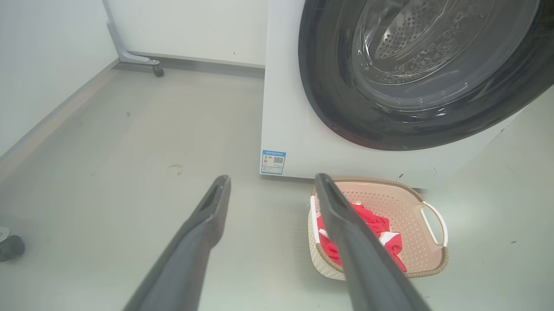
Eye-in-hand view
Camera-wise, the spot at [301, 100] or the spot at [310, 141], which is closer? The spot at [301, 100] is the nearer one.
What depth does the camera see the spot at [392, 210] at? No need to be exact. It's roughly 24 in from the lens.
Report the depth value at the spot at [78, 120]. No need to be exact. Roughly 32 in.
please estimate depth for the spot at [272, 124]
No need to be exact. About 21 in from the camera.
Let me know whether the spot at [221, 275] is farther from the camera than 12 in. yes
